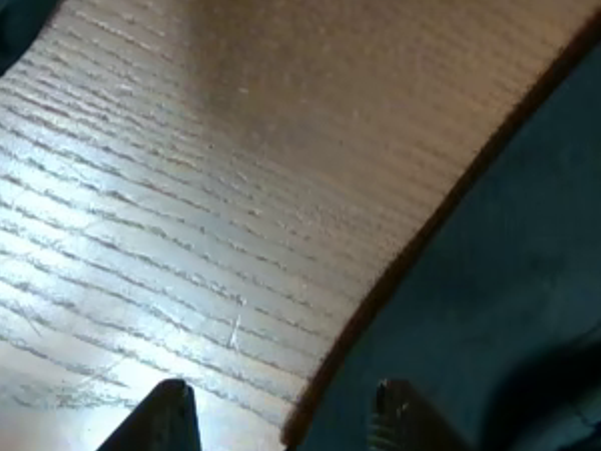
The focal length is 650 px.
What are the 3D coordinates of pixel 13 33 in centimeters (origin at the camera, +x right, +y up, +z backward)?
(-6.1, 4.1, -13.4)

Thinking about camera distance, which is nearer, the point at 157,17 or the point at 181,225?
the point at 157,17

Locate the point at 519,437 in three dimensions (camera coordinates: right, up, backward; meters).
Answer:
(0.065, -0.063, -0.199)

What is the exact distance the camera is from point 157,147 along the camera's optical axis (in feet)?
0.546

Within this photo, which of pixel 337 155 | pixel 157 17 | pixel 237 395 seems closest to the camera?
pixel 157 17

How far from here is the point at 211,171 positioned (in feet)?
0.561

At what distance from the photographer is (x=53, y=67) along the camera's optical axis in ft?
0.509

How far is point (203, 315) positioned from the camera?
186 mm

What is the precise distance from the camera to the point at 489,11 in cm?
16.7

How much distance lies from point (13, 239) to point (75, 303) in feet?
0.080

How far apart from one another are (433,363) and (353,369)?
0.025 meters

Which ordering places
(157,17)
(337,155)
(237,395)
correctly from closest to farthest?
(157,17), (337,155), (237,395)

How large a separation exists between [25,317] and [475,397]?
136 millimetres

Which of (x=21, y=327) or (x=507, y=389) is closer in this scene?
(x=21, y=327)

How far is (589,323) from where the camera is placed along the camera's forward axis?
198 millimetres

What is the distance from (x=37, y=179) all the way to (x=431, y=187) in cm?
10.6

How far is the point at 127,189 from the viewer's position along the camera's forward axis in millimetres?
169

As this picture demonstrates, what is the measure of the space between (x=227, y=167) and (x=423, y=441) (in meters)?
0.109

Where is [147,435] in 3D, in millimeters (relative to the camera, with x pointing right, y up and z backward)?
(-17, -24, -75)

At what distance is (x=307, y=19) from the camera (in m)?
0.160

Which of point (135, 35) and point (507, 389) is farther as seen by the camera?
point (507, 389)

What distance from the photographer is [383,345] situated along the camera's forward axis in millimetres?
196

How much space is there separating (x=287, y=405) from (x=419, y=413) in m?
0.125
